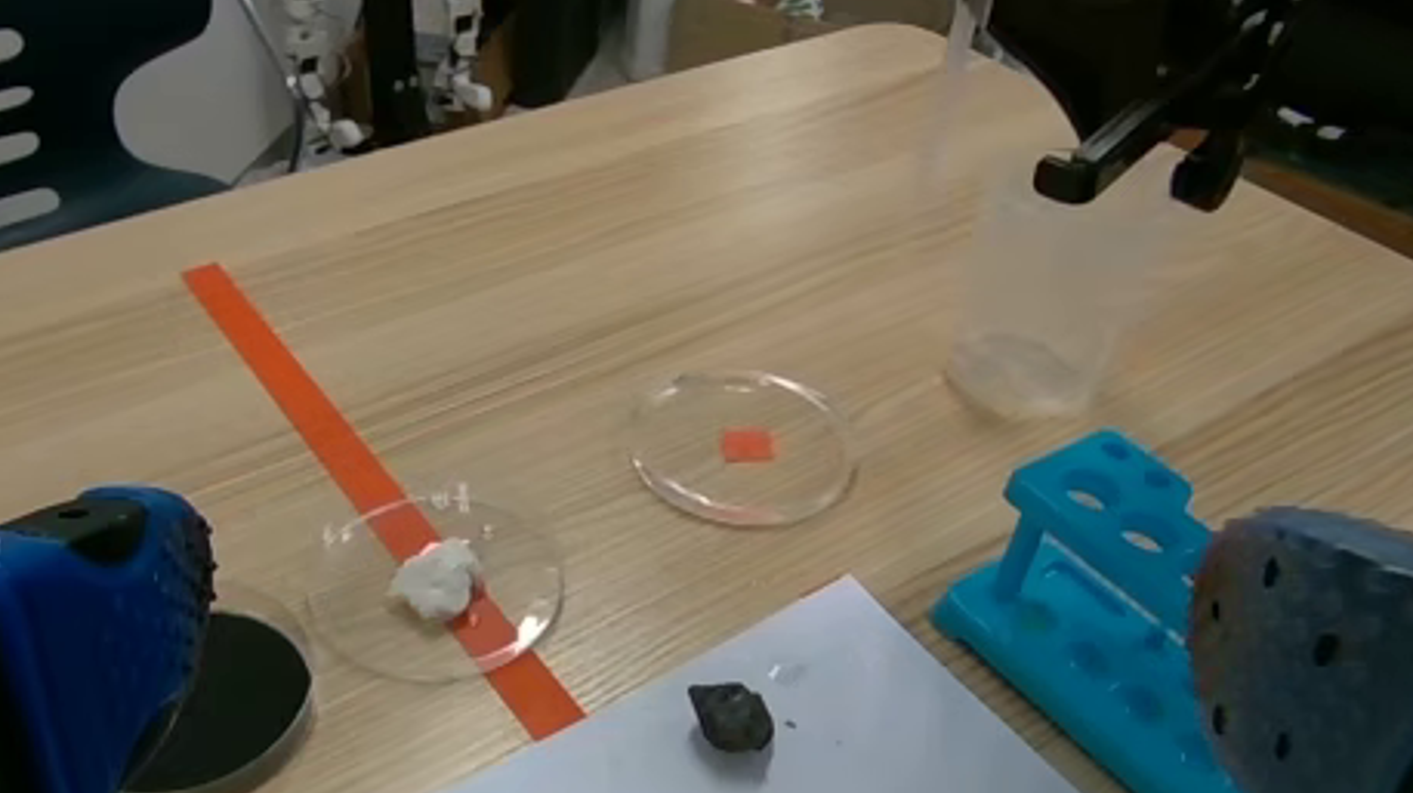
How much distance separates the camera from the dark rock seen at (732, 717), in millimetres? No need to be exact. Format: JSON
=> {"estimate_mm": 383}
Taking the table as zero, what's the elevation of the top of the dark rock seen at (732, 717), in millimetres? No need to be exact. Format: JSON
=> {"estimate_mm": 19}
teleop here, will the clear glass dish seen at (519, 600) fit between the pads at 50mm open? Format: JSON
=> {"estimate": false}
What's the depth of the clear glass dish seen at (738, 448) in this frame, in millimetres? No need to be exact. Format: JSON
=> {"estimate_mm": 501}
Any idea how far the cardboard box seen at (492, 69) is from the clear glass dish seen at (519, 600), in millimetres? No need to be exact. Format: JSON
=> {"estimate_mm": 1912}
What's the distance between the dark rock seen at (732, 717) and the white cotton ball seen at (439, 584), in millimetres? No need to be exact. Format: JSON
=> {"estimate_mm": 113}
